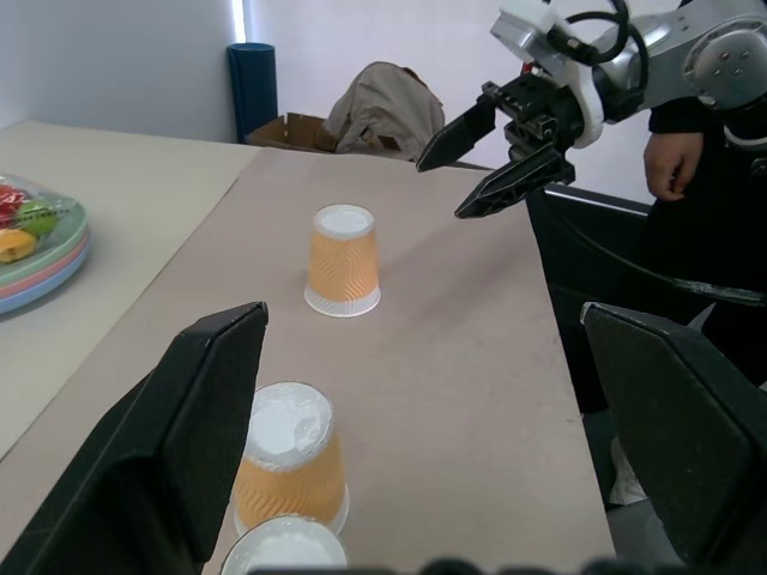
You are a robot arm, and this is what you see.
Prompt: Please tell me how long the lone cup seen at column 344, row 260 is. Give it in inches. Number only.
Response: 3.9

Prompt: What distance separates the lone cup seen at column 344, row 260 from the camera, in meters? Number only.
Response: 0.404

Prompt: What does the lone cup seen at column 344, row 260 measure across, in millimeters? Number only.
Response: 61

